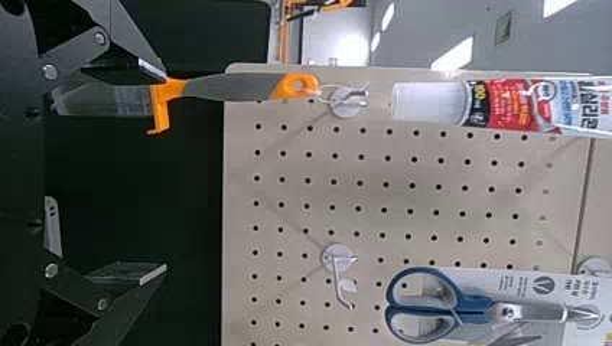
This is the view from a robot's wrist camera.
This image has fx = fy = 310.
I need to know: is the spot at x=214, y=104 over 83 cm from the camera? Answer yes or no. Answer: no
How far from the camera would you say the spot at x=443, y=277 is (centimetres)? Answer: 26 cm
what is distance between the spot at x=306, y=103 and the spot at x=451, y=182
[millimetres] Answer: 180 mm
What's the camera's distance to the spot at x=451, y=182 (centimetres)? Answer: 34 cm
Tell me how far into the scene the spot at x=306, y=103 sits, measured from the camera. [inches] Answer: 13 in
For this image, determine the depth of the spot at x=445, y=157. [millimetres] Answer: 339 mm
